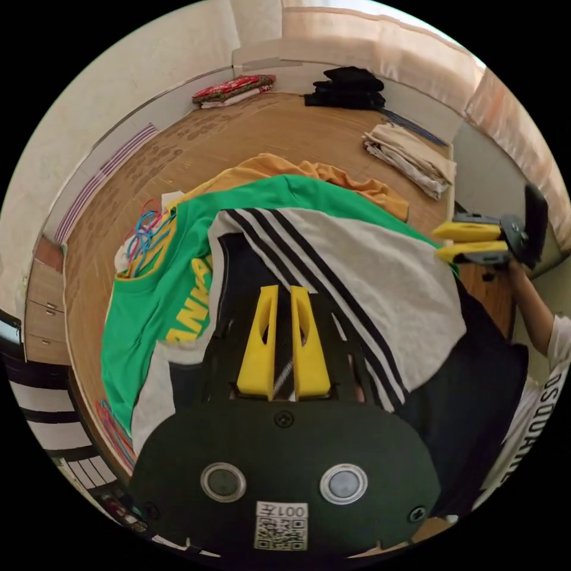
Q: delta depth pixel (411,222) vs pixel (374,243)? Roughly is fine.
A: 4 inches
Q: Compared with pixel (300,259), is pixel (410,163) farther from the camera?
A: yes
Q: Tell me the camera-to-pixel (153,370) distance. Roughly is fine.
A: 7 inches
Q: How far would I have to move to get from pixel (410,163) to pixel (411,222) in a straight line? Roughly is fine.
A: 10 inches
